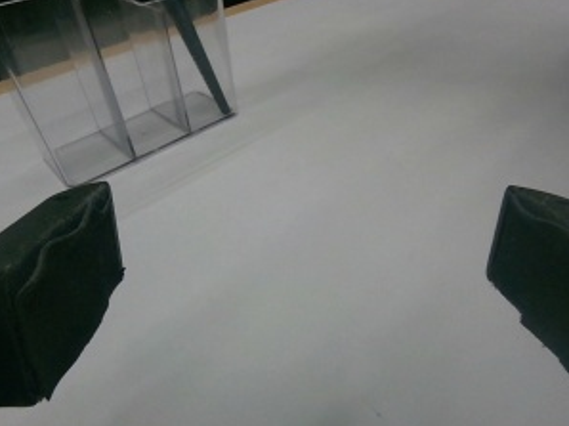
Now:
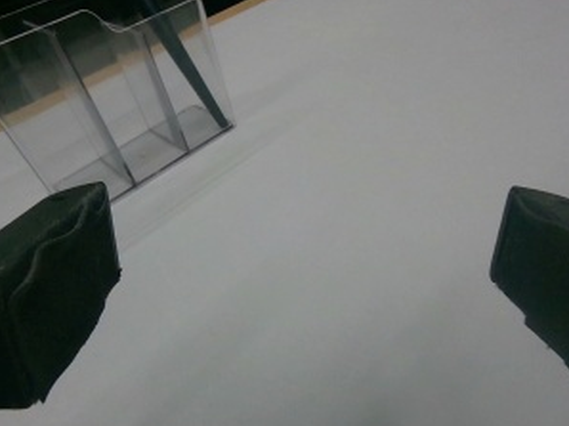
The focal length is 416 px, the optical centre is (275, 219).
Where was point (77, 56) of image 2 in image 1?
[95, 26]
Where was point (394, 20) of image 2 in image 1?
[394, 32]
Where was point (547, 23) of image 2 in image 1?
[535, 52]
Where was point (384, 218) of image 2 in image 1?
[377, 212]
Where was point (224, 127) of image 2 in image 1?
[226, 113]
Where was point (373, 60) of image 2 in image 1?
[372, 67]
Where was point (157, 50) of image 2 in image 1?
[173, 32]
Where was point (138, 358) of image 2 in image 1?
[132, 322]
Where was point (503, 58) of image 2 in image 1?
[494, 78]
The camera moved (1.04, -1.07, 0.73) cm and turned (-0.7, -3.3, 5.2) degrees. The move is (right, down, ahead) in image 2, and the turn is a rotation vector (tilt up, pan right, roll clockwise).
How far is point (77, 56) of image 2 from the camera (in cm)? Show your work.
Same point in image 1: (95, 26)
Lens distortion: small
Corrected for the turn = (95, 26) rotated by (0.7, 3.3, -5.2) degrees = (105, 40)
Disparity in x = 105 - 77 = 28 px
Pixels from centre = 105 - 275 = -170 px
Depth = (focal length * move right - pixels from centre * move ahead) / disparity = (416 * 1.04 - (-170) * 0.73) / 28 = (432.64 - (-124.1)) / 28 = 556.74 / 28 = 19.9 cm
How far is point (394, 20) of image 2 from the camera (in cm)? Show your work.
Same point in image 1: (394, 32)
Lens distortion: small
Corrected for the turn = (394, 32) rotated by (0.7, 3.3, -5.2) degrees = (403, 11)
Disparity in x = 403 - 394 = 9 px, too small to triangulate
Estimated depth: about 38.6 cm
